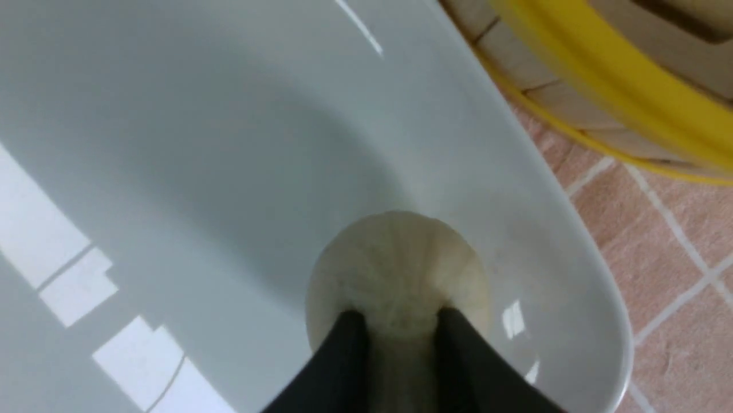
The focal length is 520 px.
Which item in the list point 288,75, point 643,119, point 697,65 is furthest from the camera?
point 288,75

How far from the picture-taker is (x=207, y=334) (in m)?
0.171

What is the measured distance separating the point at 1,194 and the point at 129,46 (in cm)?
6.4

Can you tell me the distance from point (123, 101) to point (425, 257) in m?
0.108

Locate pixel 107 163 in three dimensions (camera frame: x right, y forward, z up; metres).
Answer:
(-0.085, 0.164, 0.016)

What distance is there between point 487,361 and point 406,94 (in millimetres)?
89

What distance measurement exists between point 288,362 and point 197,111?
0.278ft

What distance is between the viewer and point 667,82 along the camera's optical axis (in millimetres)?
99

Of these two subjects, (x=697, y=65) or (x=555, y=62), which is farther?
(x=697, y=65)

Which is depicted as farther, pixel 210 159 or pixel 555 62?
pixel 210 159

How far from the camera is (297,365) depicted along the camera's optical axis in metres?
0.171

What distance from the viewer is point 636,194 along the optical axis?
163 mm

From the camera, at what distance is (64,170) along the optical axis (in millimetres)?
164

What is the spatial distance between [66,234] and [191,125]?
0.055 metres

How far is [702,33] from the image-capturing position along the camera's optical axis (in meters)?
0.132

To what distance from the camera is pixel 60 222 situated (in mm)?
167

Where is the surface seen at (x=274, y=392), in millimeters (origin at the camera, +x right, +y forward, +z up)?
(-34, 173, -58)

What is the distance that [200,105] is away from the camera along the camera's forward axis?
0.159 metres

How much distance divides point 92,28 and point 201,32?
0.033 metres

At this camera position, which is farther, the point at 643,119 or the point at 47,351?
the point at 47,351

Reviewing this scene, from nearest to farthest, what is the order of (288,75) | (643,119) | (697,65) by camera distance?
(643,119)
(697,65)
(288,75)

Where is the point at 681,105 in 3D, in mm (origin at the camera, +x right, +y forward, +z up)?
(58, 100, 21)

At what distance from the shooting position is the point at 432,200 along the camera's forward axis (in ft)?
0.523
